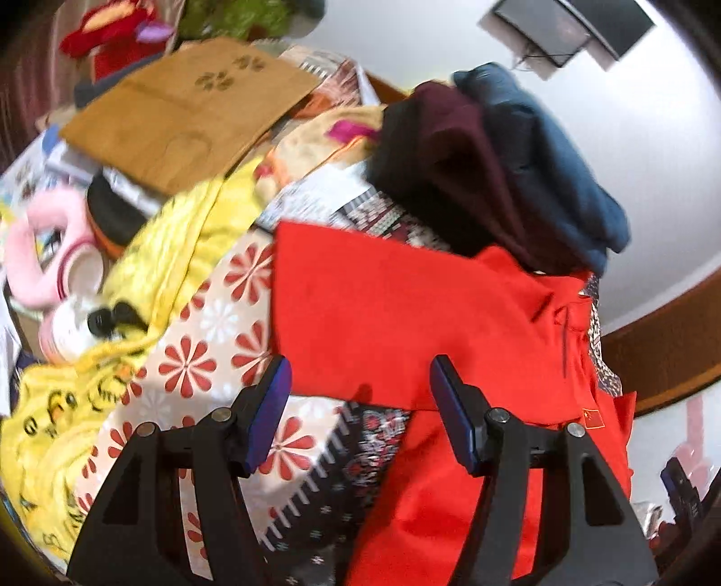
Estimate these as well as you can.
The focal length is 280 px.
Input: Would you say pixel (390, 214) or pixel (405, 326) is farther from the camera?
Output: pixel (390, 214)
Input: Would you say pixel (306, 180) or pixel (510, 140) is farther from the camera?
Output: pixel (306, 180)
Input: Would you say pixel (362, 227) or pixel (402, 408) is farther from the camera?
Output: pixel (362, 227)
Input: Between pixel (306, 180) and pixel (510, 140), how far is it? Answer in millimetres.
Output: 162
Input: What's the camera depth reading for pixel (499, 90)? Answer in millimetres.
Output: 162
